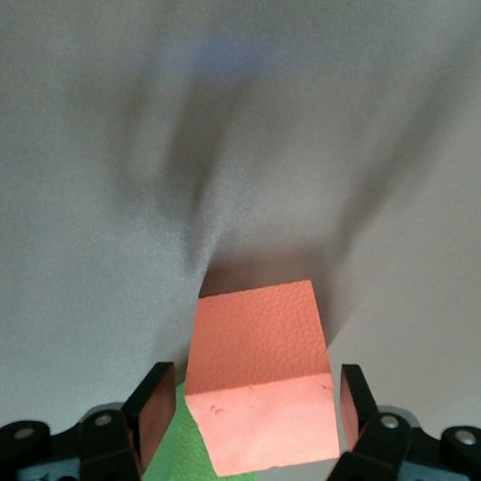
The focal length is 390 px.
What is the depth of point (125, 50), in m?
0.137
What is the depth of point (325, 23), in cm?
13.8
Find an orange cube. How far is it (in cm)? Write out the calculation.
Position in the image: (263, 387)
Edges: (185, 392), (329, 367)
Apparent size = sqrt((329 - 185)^2 + (392 - 367)^2) = 146 px
Actual size ≈ 5.6 cm
Depth = focal length * actual size / apparent size = 390 * 5.6 / 146 = 15.0 cm
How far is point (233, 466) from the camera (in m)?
0.168
